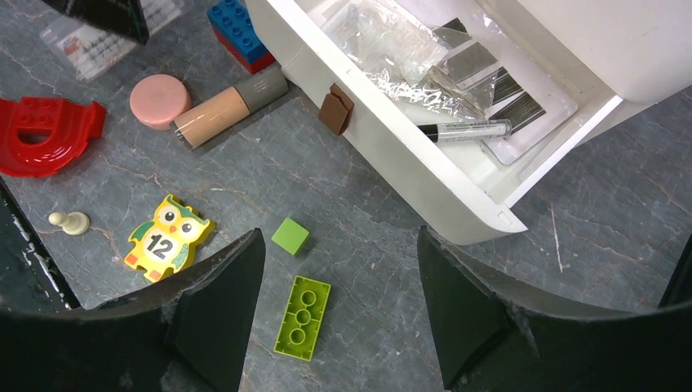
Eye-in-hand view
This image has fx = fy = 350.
Input: Swinging the camera to the left, is the drawer at (459,188) lost from view earlier or later than the middle of the current shot?
(A) earlier (B) later
Output: A
Input: In normalised coordinates running from -1 at the left edge to +1 at the right edge, is the drawer at (459,188)'s horizontal coordinate positive or negative?
(A) positive (B) negative
Output: A
